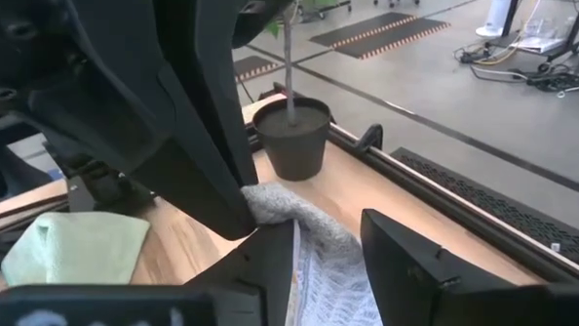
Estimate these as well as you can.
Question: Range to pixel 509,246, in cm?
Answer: 35.9 cm

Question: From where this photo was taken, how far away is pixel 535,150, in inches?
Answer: 69.3 in

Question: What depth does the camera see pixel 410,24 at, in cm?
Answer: 381.0 cm

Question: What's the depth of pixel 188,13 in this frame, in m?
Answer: 0.090 m

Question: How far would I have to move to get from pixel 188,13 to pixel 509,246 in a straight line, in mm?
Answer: 416 mm

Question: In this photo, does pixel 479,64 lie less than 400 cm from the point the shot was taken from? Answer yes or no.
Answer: yes

